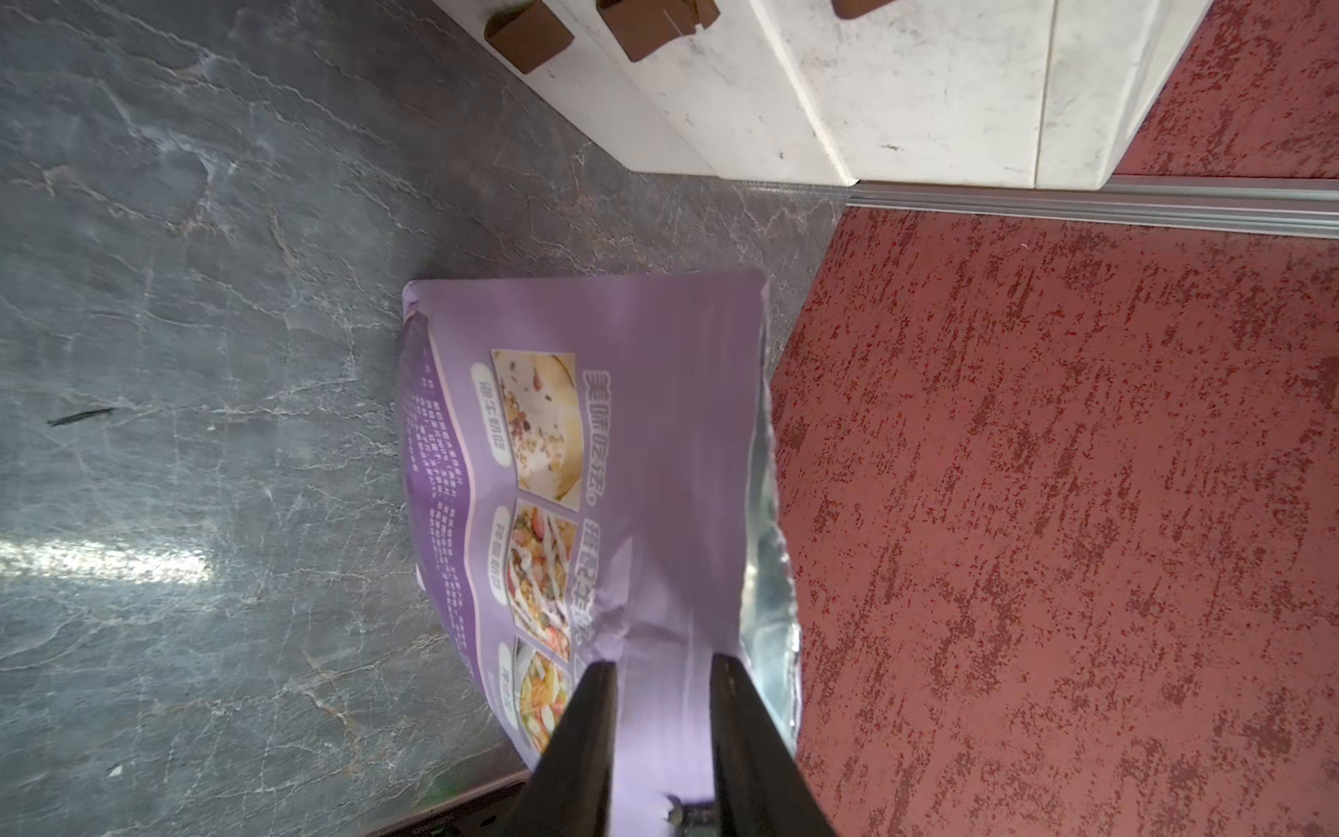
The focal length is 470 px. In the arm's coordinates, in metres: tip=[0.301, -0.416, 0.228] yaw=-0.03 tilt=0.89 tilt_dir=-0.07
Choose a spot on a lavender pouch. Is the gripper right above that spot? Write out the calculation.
Lavender pouch: at (588, 425)
Spot straight below the gripper: (300, 383)
Offset right in the image ~ 0.027 m
Offset up in the image ~ 0.027 m (as if seen from straight overhead; perspective puts the point's pixel below the landing spot)
Image right, in the arm's axes = (cos(yaw), sin(yaw)) = (cos(-0.03), sin(-0.03)) = (1.000, -0.030)
Image up, in the arm's axes = (-sin(yaw), cos(yaw)) = (0.030, 1.000)
Move = offset right * image right + offset up * image up = 0.027 * (1.000, -0.030) + 0.027 * (0.030, 1.000) = (0.028, 0.026) m
Goal = tip + move = (0.301, -0.416) + (0.028, 0.026) = (0.329, -0.390) m
Distance to move = sqrt(0.028**2 + 0.026**2) = 0.038 m
Lined up (within 0.02 m)? 0.038 >= 0.02, so no
